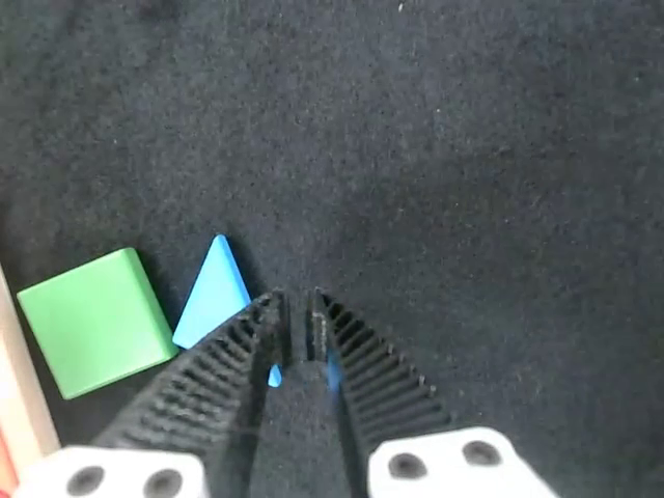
In the real world, how wide is the green square? No need to be exact.
Answer:
38 millimeters.
